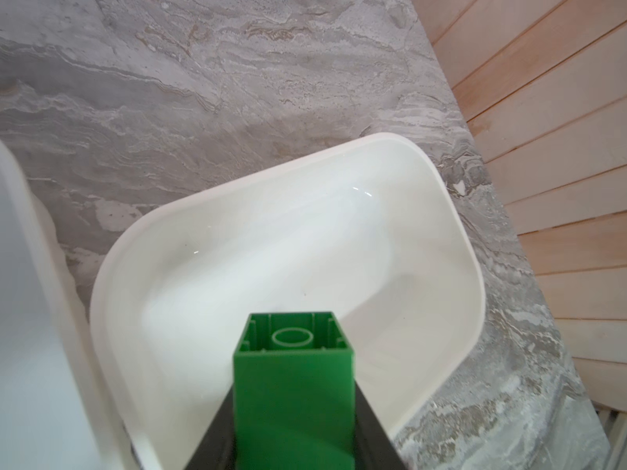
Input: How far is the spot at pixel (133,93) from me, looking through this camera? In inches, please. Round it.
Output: 7 inches
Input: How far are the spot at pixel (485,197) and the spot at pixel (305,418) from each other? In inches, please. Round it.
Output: 15 inches
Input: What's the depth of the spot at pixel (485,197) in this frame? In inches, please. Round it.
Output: 14 inches
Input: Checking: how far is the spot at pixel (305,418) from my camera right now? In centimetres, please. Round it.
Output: 7 centimetres
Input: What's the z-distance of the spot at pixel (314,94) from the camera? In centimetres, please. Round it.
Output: 27 centimetres
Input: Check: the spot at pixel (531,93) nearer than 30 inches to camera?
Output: yes
